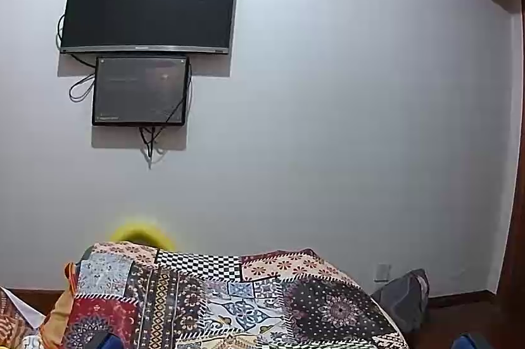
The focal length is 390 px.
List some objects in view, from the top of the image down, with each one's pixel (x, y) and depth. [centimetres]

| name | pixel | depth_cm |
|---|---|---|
| small black monitor | [129, 90] | 140.8 |
| gray backpack | [404, 298] | 174.8 |

